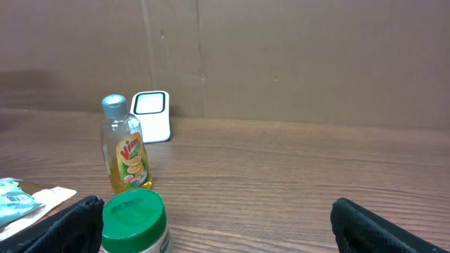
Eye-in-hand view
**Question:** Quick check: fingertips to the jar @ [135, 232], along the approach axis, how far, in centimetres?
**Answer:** 7.6

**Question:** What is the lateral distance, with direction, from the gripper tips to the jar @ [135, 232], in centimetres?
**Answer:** 8.1 left

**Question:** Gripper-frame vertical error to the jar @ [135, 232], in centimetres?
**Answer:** 10.6 down

